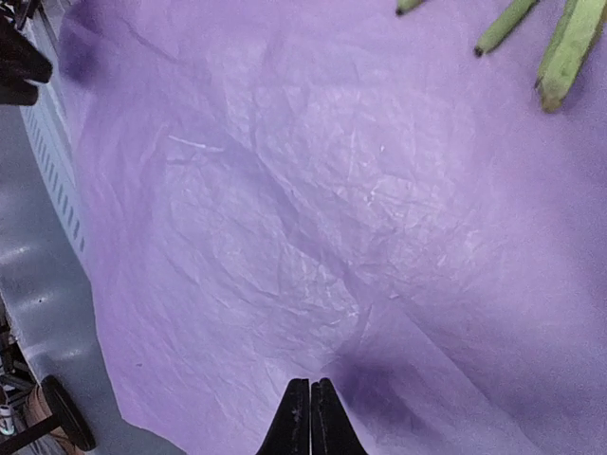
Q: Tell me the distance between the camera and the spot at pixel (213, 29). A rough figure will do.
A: 0.11 m
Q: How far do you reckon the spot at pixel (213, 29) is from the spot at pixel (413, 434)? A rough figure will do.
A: 0.17 m
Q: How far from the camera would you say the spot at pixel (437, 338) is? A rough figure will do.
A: 0.09 m
